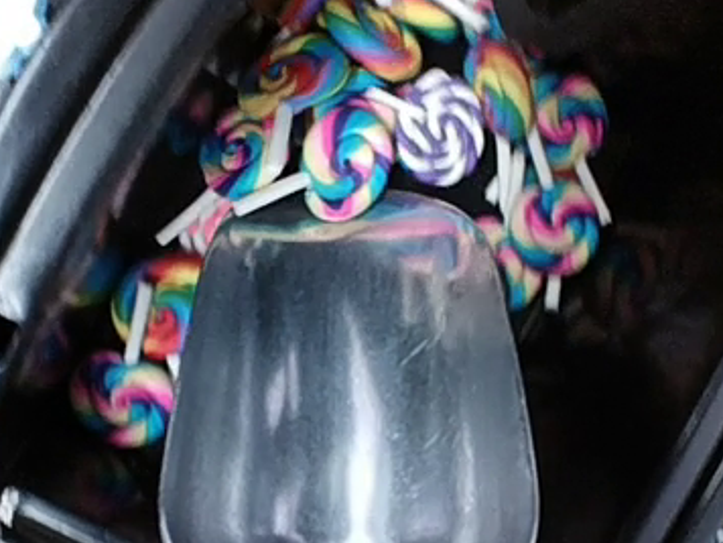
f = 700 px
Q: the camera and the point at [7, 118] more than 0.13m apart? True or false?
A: False.
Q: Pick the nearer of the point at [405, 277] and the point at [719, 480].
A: The point at [719, 480].
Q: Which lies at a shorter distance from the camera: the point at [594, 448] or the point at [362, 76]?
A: The point at [594, 448].
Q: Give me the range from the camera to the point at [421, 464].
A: About 0.112m.
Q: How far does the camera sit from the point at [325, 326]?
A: About 0.129m.
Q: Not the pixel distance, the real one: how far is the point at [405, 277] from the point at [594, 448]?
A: About 0.053m.
